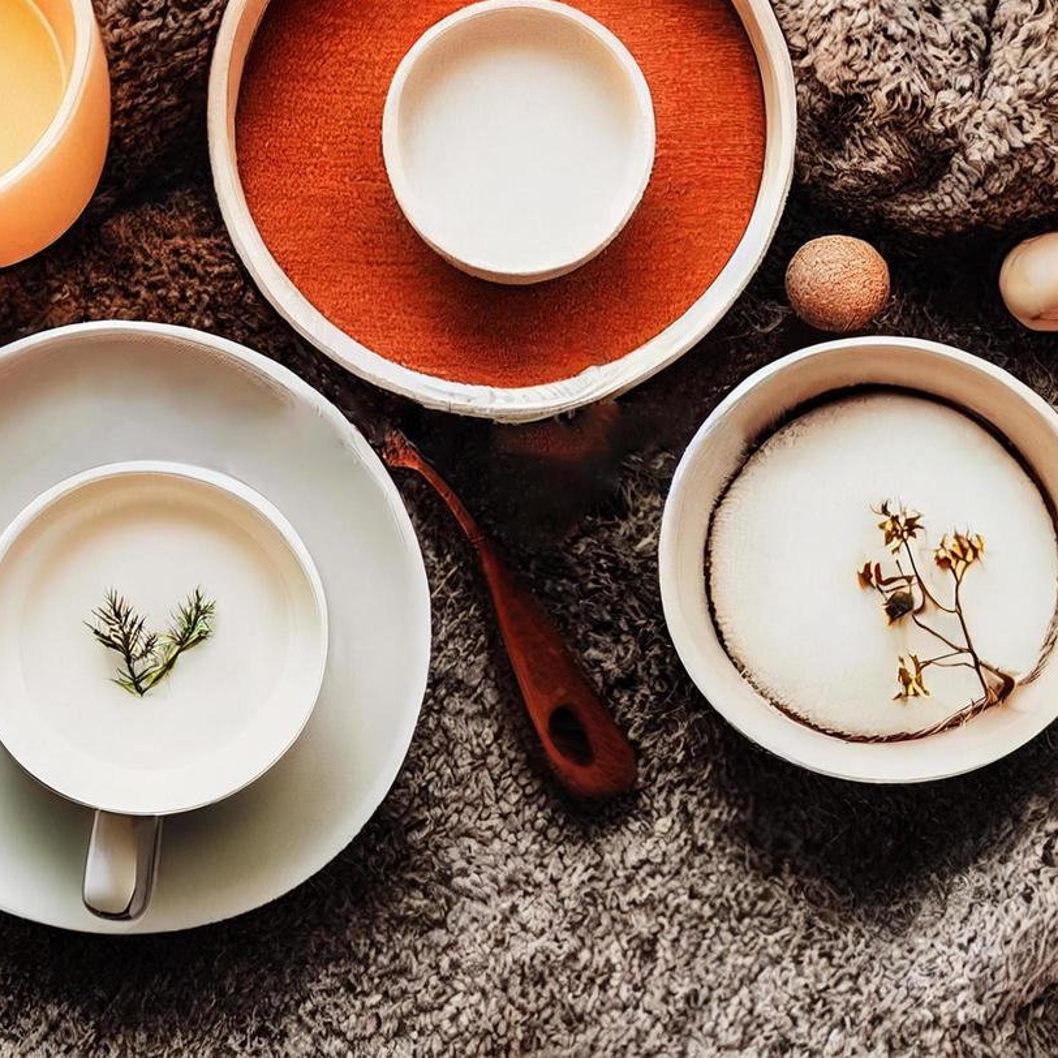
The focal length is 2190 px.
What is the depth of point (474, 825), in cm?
57.4
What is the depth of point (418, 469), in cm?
57.1
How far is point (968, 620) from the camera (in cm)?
56.4
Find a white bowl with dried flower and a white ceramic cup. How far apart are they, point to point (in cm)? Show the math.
White bowl with dried flower: at (886, 559), depth ~ 56.6 cm
White ceramic cup: at (201, 687), depth ~ 53.1 cm
Difference across the image ~ 17.4 cm
Depth difference = 56.6 - 53.1 = 3.5 cm
Total distance = sqrt(difference across the image**2 + depth difference**2) = sqrt(17.4**2 + 3.5**2) = 17.7 cm
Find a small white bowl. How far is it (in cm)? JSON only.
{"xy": [1028, 448], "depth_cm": 57.4}
